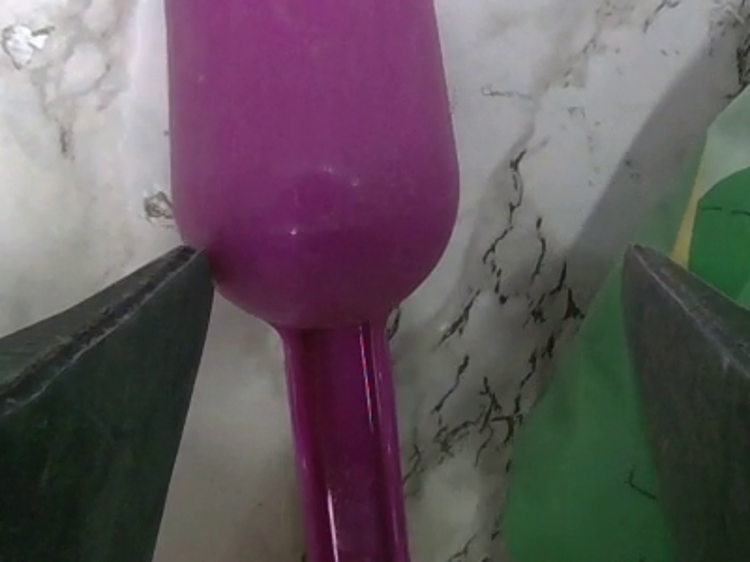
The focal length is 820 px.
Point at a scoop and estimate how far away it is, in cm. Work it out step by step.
Position in the image: (310, 113)
Opposite edges: (172, 183), (455, 172)
Apparent size = sqrt((455 - 172)^2 + (183 - 172)^2) = 283 px
Physical size: about 5.4 cm
Distance from the camera = focal length * physical size / apparent size = 820 * 5.4 / 283 = 15.6 cm
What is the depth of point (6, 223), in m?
0.178
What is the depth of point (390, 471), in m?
0.180
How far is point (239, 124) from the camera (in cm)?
14.6
